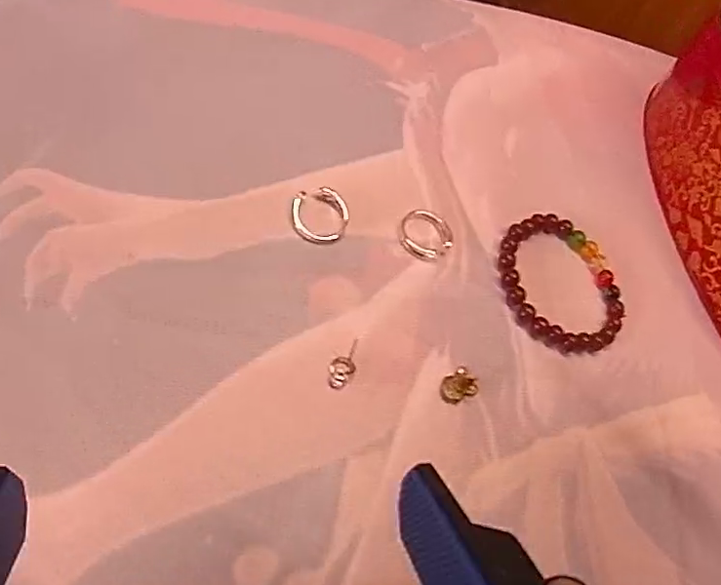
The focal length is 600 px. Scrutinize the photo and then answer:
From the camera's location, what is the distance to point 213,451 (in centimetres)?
17.7

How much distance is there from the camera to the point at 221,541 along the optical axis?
6.57 inches

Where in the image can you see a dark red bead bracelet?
[562,282]

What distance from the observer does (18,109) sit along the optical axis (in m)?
0.207

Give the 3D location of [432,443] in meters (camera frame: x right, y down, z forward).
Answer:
(0.026, 0.051, 0.201)

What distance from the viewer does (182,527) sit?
6.49 inches

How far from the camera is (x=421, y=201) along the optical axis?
0.800 ft

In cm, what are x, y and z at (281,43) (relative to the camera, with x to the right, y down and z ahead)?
(-3.2, -11.6, 26.1)

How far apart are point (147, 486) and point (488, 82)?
247 millimetres

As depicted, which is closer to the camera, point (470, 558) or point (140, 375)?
point (470, 558)

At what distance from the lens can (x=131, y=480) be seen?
166 mm

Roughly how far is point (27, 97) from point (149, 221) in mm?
83

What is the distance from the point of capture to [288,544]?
173 mm

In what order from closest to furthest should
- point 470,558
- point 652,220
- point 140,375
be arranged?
point 470,558, point 140,375, point 652,220

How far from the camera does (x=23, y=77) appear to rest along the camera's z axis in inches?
8.45

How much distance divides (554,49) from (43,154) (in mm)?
287

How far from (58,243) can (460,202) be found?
0.161 meters

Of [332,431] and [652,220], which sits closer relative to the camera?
[332,431]
